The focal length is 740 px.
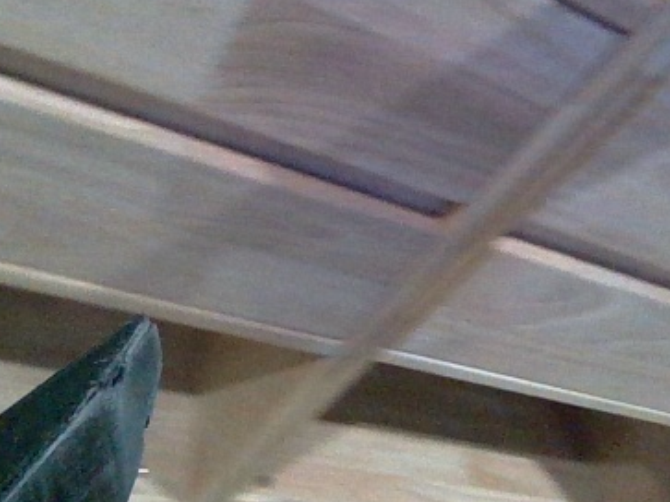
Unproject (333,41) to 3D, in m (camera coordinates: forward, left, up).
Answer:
(0.331, 0.001, 0.096)

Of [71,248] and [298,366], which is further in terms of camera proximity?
[298,366]

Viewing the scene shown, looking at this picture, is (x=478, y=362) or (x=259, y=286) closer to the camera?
(x=259, y=286)

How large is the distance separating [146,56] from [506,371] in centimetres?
38.2

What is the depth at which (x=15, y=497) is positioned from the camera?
72 mm

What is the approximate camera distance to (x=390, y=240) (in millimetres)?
447

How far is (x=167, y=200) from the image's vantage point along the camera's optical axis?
408 millimetres

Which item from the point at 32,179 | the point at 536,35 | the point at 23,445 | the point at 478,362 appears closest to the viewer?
the point at 23,445

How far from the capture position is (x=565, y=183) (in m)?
0.418

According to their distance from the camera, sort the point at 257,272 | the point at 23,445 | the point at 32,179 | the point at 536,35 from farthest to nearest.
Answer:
the point at 257,272 > the point at 32,179 > the point at 536,35 > the point at 23,445

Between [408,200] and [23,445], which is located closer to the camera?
[23,445]

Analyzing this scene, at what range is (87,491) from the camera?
3.38 inches

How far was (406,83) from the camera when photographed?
35.2 centimetres

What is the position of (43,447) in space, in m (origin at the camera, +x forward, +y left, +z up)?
(0.077, 0.029, -0.019)

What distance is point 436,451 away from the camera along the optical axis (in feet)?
3.231

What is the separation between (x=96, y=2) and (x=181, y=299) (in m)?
0.220

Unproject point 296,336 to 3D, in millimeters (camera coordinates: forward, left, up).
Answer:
(525, 26, -59)

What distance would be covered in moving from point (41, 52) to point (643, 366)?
49.3 centimetres

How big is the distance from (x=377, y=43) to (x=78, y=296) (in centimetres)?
25.6

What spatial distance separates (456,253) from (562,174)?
8.6 centimetres

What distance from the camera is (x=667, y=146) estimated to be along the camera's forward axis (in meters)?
0.398

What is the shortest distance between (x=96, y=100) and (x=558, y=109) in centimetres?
23.2

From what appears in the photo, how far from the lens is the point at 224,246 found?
0.442 metres
